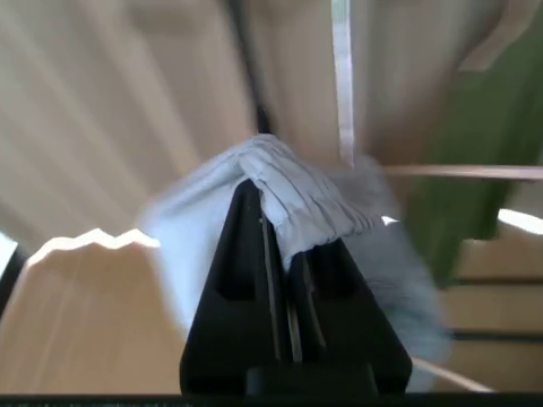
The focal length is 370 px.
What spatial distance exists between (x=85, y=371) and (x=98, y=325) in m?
0.153

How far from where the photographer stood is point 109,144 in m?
0.872

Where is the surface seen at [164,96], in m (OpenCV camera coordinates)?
(-0.220, -0.221, 0.742)

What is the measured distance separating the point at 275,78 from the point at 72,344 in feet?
3.745

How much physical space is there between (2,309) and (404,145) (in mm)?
1551

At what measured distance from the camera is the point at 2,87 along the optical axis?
28.78 inches

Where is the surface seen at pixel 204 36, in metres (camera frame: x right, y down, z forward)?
(-0.118, -0.291, 0.633)

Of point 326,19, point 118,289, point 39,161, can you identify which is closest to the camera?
point 326,19

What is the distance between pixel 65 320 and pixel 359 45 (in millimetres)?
1315

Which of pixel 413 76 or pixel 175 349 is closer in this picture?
pixel 413 76

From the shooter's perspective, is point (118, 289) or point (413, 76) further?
point (118, 289)

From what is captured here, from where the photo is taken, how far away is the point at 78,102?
759 mm

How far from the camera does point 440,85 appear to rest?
718 mm

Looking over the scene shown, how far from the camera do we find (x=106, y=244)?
138.4 cm

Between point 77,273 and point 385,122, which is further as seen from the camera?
point 77,273

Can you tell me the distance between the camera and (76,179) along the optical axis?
0.994 m

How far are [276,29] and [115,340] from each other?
3.611 feet

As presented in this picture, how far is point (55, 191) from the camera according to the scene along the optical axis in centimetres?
105.3

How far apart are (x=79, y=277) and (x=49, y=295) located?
136 millimetres

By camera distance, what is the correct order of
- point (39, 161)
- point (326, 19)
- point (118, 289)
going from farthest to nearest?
point (118, 289), point (39, 161), point (326, 19)

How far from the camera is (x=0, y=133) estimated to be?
851mm

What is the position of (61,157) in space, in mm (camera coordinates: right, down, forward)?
(-546, -120, 919)

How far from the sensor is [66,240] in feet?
4.424
